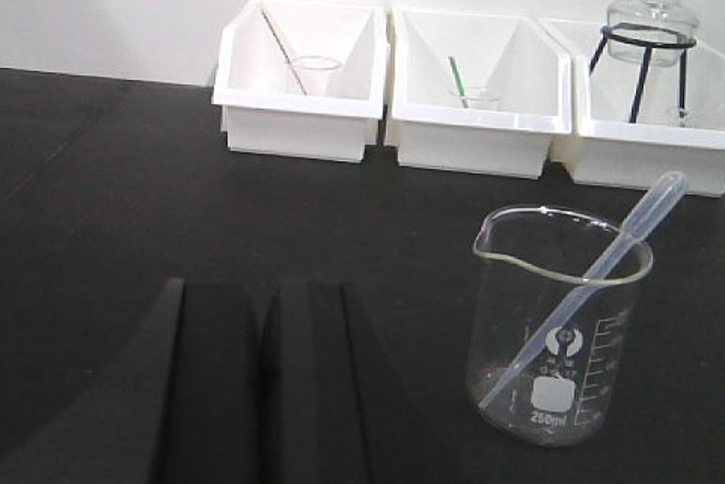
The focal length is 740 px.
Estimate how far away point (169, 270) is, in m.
0.503
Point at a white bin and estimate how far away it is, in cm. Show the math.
Location: (440, 130)
Endpoints: (393, 88), (569, 100)
Size in pixels = √((569 - 393)² + (100 - 88)²) = 176 px
Actual size ≈ 15.2 cm
Distance from the camera = focal length · actual size / size in pixels = 740 · 15.2 / 176 = 63.9 cm
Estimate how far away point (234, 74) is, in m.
0.694
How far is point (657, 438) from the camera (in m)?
0.374
